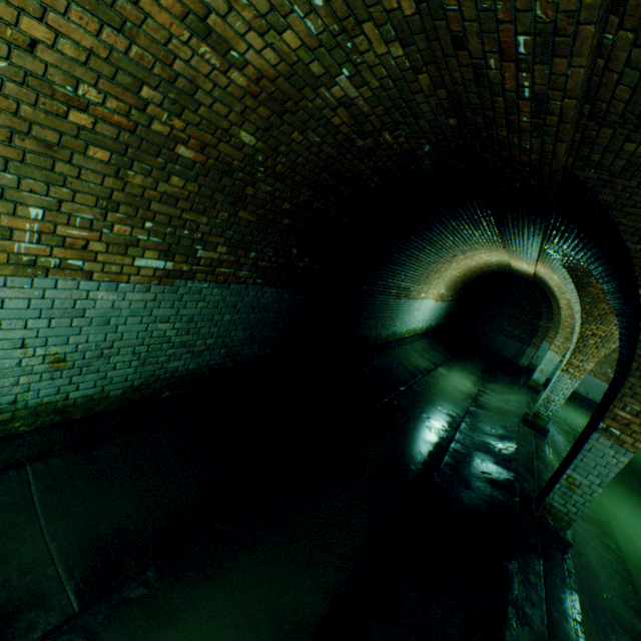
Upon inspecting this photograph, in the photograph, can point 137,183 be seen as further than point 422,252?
No

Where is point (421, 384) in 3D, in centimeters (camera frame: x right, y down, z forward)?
(330, 208, 1050)

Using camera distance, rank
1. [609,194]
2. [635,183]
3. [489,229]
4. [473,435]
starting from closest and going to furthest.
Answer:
[635,183] < [609,194] < [489,229] < [473,435]

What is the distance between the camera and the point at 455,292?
16.1 meters

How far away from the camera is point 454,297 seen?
16.7 metres

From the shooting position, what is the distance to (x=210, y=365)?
15.1 feet

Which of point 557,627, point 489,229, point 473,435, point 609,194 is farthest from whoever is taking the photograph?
point 473,435

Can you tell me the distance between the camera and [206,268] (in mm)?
3713

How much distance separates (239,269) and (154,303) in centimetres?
112

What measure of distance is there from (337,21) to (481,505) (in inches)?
257

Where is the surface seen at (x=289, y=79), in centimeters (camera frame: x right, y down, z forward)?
(-24, -186, 247)

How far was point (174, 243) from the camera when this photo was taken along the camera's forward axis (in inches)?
128

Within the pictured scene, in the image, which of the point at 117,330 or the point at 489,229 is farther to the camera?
the point at 489,229

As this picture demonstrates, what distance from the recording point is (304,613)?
316cm

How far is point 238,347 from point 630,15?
469cm

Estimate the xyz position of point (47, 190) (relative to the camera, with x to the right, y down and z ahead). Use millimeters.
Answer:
(-1941, -922, 2279)

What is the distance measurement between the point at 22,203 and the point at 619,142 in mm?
4365

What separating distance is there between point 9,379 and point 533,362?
20.0m

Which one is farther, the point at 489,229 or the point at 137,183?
the point at 489,229

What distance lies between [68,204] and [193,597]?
3530mm

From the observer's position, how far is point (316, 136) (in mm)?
3184

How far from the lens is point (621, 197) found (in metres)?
3.11

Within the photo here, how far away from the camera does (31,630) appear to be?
2293mm
